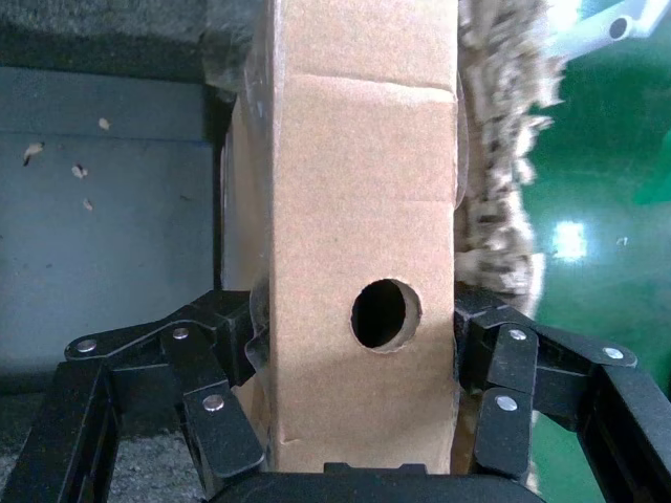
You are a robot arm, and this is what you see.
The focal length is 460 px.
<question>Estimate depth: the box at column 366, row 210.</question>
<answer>Roughly 4.7 inches.</answer>
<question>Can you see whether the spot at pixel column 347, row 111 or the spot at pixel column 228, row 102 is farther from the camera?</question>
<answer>The more distant is the spot at pixel column 228, row 102.</answer>
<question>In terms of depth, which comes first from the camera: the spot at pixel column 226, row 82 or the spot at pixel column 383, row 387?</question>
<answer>The spot at pixel column 383, row 387 is in front.</answer>
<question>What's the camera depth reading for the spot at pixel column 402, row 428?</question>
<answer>About 4.8 inches from the camera.</answer>
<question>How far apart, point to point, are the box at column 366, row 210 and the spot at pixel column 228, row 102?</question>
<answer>My estimate is 9.9 inches.</answer>
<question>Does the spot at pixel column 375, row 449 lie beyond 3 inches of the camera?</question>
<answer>Yes</answer>
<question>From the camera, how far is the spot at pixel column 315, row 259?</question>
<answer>Its depth is about 4.5 inches.</answer>
